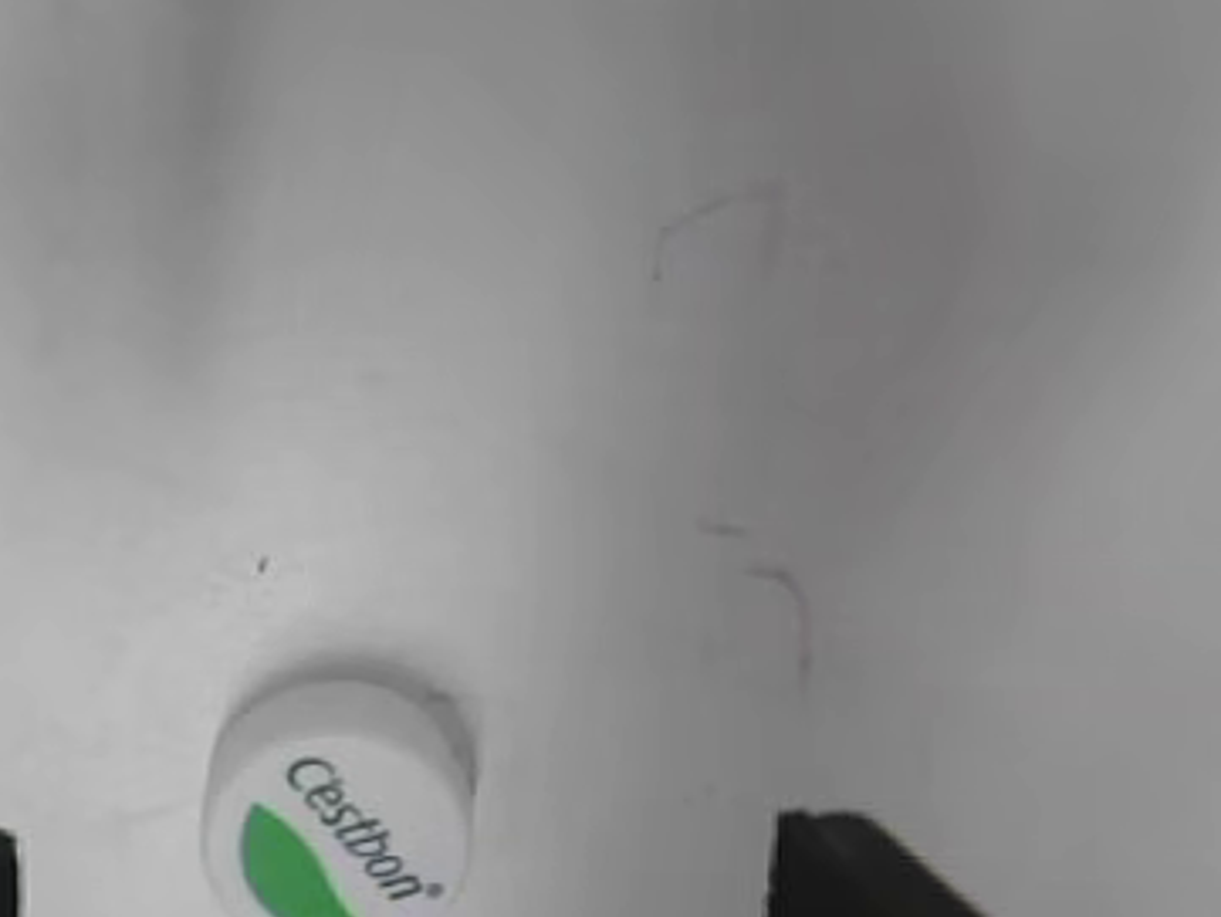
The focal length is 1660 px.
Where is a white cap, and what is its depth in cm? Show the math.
Pixel: (339, 786)
Edge pixels: (208, 818), (471, 818)
Size in the image = 471 - 208 = 263 px
Physical size ≈ 2.9 cm
Distance = focal length × physical size / size in the image = 1660 × 2.9 / 263 = 18.3 cm
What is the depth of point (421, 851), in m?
0.182
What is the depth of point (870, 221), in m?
0.171
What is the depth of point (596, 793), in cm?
19.7
